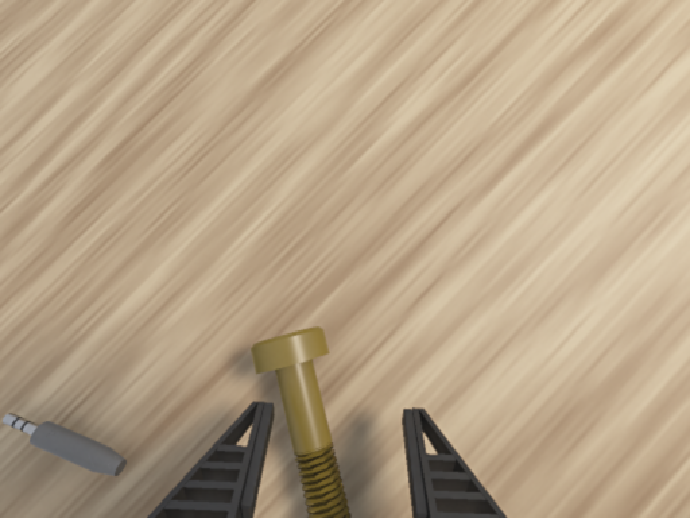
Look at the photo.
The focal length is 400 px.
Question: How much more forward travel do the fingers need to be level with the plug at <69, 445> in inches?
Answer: 0.2 inches.

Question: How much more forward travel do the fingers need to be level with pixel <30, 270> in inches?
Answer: 2.0 inches.

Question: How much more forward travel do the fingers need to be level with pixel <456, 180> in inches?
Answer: 2.4 inches.

